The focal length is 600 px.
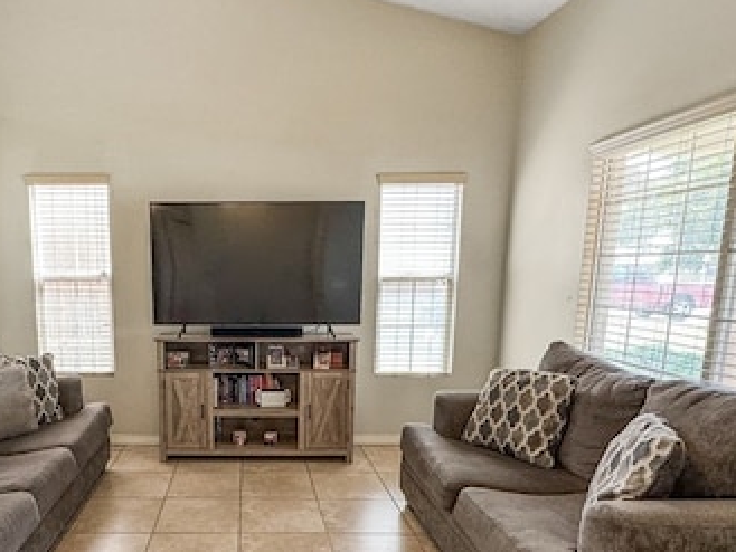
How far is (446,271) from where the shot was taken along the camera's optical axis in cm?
484

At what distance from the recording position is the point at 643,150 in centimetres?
360

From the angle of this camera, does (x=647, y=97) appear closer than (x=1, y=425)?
No

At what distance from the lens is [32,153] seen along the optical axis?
4.16 m

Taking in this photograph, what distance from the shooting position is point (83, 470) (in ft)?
9.84

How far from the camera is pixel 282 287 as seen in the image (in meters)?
4.20

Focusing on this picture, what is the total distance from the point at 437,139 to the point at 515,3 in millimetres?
909

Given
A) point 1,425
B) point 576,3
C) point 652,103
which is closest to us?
point 1,425

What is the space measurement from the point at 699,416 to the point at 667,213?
127cm

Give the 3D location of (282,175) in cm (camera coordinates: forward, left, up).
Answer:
(453, 66, 71)

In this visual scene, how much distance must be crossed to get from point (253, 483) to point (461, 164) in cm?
275

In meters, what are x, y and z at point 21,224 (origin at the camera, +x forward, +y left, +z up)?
(4.16, 2.58, 0.40)

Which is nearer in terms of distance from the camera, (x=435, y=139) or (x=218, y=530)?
(x=218, y=530)

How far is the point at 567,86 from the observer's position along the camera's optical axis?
14.0ft

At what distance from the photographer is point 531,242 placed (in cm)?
458

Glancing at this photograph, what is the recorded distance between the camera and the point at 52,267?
422 cm

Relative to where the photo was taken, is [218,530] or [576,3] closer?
[218,530]

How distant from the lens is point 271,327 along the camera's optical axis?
4.28 m

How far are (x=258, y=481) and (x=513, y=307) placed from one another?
7.48ft

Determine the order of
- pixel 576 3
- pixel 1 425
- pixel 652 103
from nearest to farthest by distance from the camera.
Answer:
pixel 1 425
pixel 652 103
pixel 576 3

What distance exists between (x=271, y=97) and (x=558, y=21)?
1847 mm

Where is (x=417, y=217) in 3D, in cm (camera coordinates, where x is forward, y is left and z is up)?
(478, -31, 39)

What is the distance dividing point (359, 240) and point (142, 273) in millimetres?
1610
